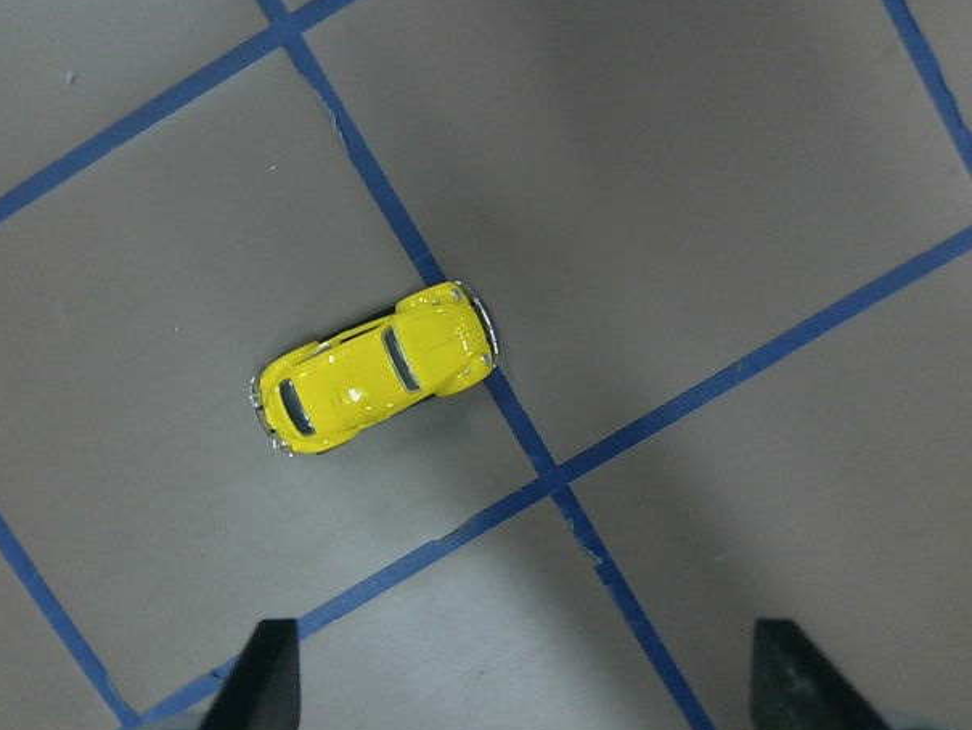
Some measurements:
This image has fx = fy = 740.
fingertips to the yellow beetle car at column 373, row 370 under 300 mm? Reply YES or NO. If something is missing from the image, reply 'not visible'.
=> YES
